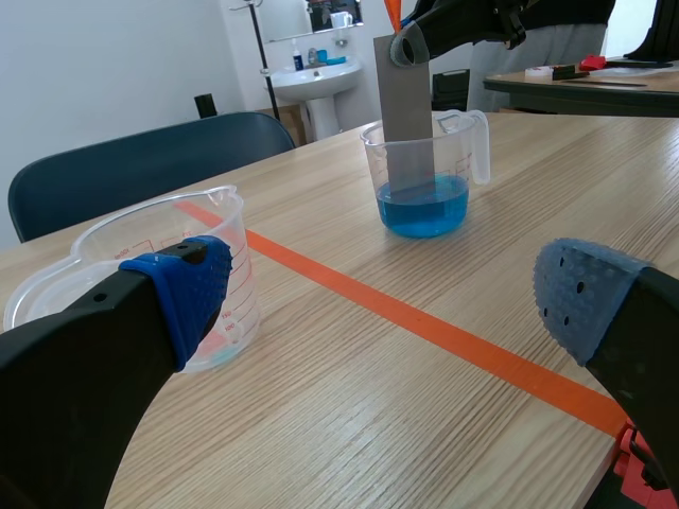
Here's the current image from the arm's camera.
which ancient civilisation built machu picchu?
the inca
For pixel (472, 298) and the blue solution at (421, 207), whose distance to the camera is larger?
the blue solution at (421, 207)
What's the depth to pixel (100, 137), in centimeters? No need to be exact. Say it as you would aloud.
one hundred seventy-five centimetres
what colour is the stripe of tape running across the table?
orange
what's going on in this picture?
a robot gripper reaches over a wooden table with two clear measuring jugs on it, while another arm holds a flat grey strip in the jug with blue liquid.
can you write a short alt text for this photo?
robot grippers and measuring jugs on a wooden table
